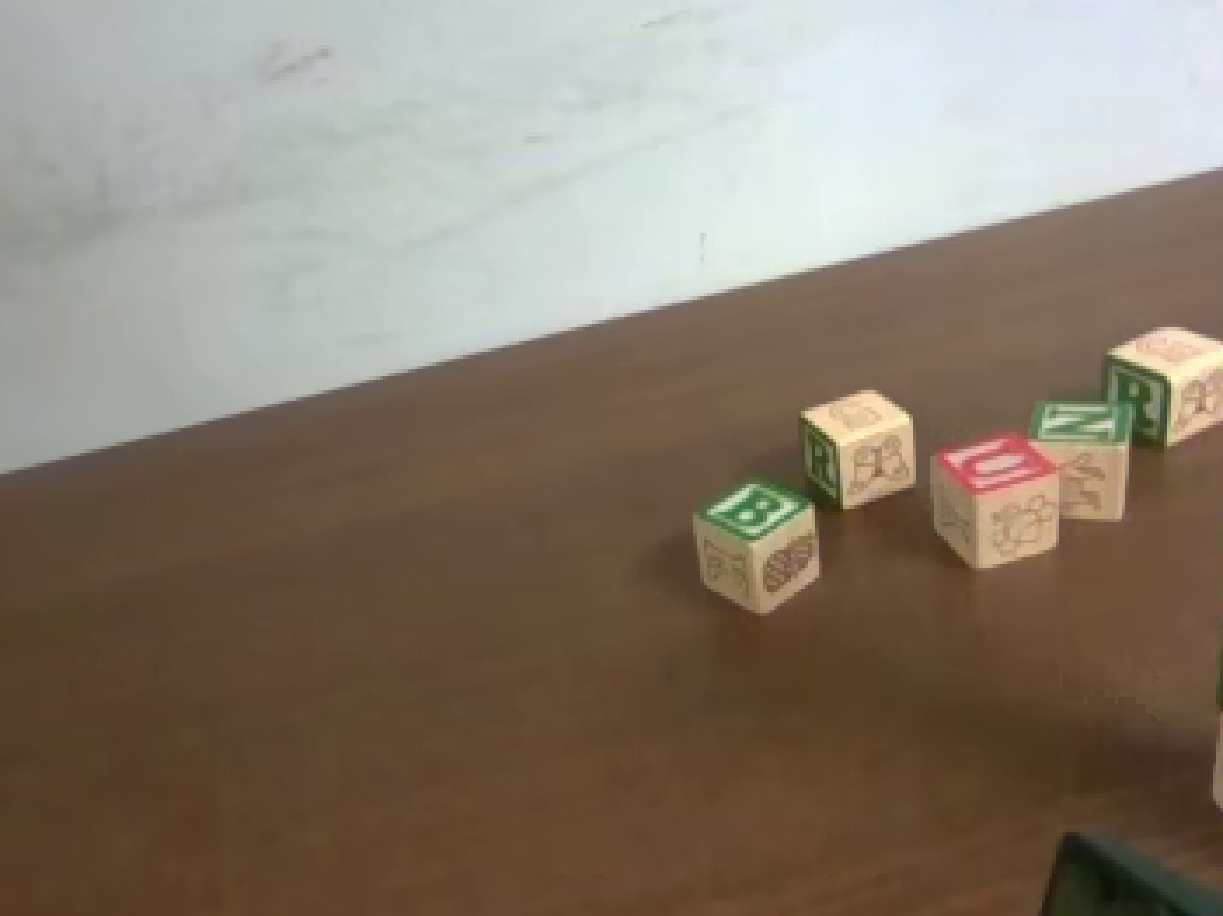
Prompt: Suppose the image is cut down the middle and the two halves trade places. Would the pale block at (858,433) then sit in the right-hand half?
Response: No.

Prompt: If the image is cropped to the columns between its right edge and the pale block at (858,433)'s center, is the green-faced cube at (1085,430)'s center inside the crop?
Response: Yes.

